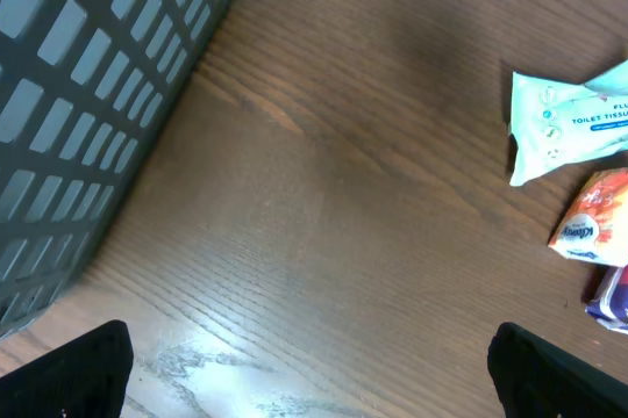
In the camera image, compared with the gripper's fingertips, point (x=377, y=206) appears higher.
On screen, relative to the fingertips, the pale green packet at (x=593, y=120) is higher.
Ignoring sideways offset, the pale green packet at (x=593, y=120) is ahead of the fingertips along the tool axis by 20.5 cm.
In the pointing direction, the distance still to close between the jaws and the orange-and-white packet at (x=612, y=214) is 16.8 cm.
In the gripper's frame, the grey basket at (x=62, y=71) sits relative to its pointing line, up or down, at 5.5 cm up.
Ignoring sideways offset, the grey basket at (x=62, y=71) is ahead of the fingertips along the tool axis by 10.1 cm.
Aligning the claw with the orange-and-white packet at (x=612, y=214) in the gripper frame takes 21.7 cm right and 4.8 cm down.
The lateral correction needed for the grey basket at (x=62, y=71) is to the left.
